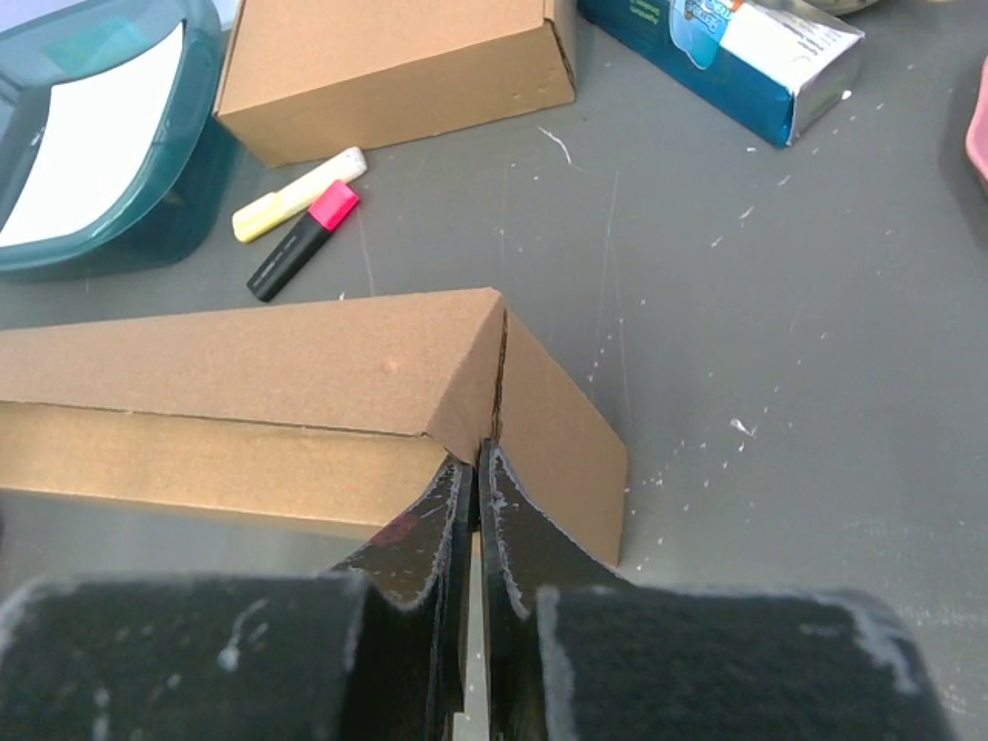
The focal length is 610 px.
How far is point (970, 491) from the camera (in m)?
0.26
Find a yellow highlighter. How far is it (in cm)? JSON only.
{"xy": [258, 216], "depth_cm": 46.1}
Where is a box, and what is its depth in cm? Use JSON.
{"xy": [306, 416], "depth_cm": 14.5}
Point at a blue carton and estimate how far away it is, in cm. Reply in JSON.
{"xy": [774, 62], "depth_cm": 31.2}
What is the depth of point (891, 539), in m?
0.27
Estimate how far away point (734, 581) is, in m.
0.28
